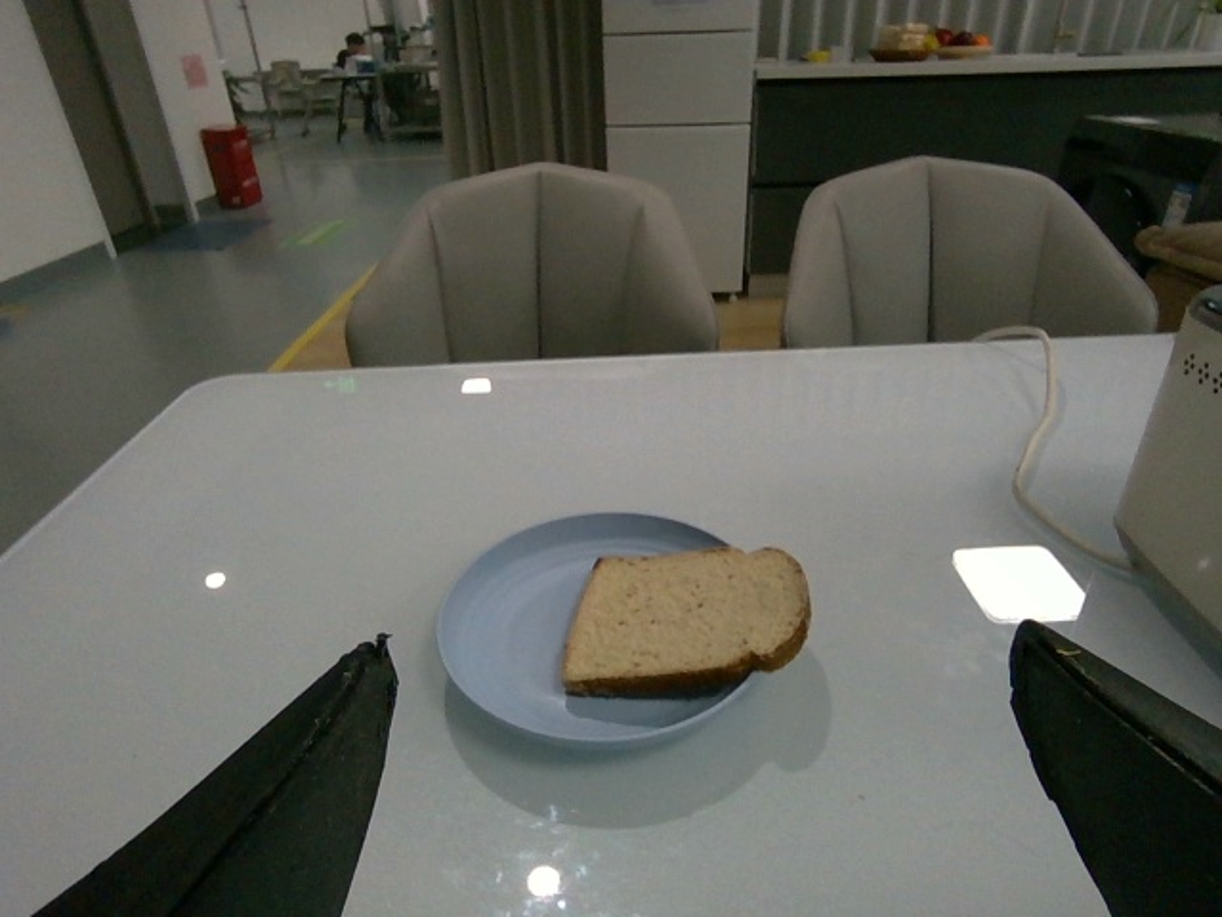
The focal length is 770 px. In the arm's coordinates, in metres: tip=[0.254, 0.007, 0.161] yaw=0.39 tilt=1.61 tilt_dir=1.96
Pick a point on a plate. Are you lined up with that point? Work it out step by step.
Plate: at (506, 612)
Where the gripper would land if it went straight down: below the picture
Error right in the picture ≈ -0.068 m
Error up in the picture ≈ 0.301 m
Picture right, in the arm's axes = (cos(yaw), sin(yaw)) = (cos(0.39), sin(0.39)) = (0.925, 0.380)
Picture up, in the arm's axes = (-sin(yaw), cos(yaw)) = (-0.380, 0.925)
Move = error right × picture right + error up × picture up = -0.068 × (0.925, 0.380) + 0.301 × (-0.380, 0.925) = (-0.177, 0.253) m
Goal = tip + move = (0.254, 0.007) + (-0.177, 0.253) = (0.077, 0.260) m
Length of the move = √((-0.177)² + 0.253²) = 0.309 m
Lined up (within 0.02 m)? 0.309 ≥ 0.02, so no
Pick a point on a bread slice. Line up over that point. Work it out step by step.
Bread slice: at (669, 625)
Where the gripper would land if it went straight down: below the picture
Error right in the picture ≈ 0.030 m
Error up in the picture ≈ 0.259 m
Picture right, in the arm's axes = (cos(yaw), sin(yaw)) = (cos(0.39), sin(0.39)) = (0.925, 0.380)
Picture up, in the arm's axes = (-sin(yaw), cos(yaw)) = (-0.380, 0.925)
Move = error right × picture right + error up × picture up = 0.030 × (0.925, 0.380) + 0.259 × (-0.380, 0.925) = (-0.071, 0.251) m
Goal = tip + move = (0.254, 0.007) + (-0.071, 0.251) = (0.183, 0.258) m
Length of the move = √((-0.071)² + 0.251²) = 0.261 m
Lined up before moving (within 0.02 m)? 0.261 ≥ 0.02, so no
